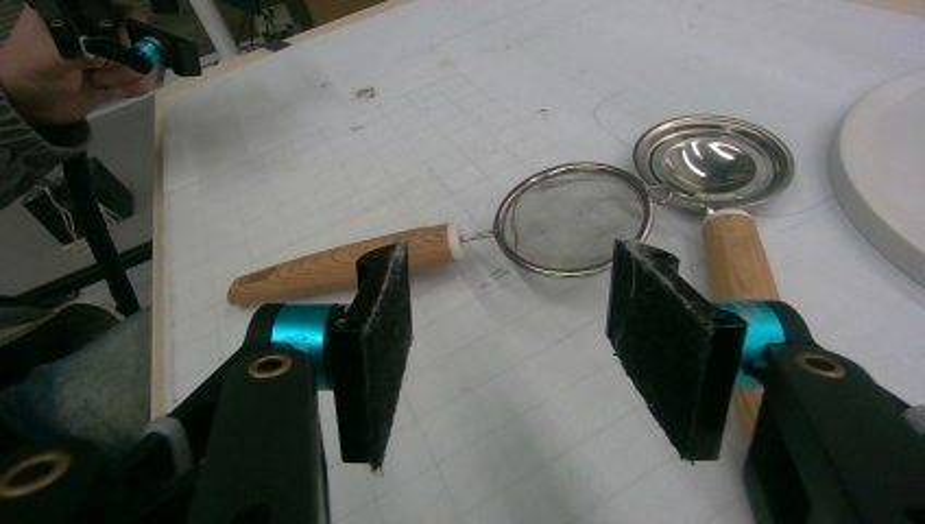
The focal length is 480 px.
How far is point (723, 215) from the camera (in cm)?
19.6
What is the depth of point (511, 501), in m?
0.156
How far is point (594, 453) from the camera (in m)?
0.161
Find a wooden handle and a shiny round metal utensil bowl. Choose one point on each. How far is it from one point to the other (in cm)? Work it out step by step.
Wooden handle: at (317, 274), depth ~ 22.5 cm
Shiny round metal utensil bowl: at (707, 156), depth ~ 23.6 cm
Gap across the image ~ 20.0 cm
Depth gap = 23.6 - 22.5 = 1.1 cm
Distance = sqrt(gap across the image**2 + depth gap**2) = sqrt(20.0**2 + 1.1**2) = 20.0 cm
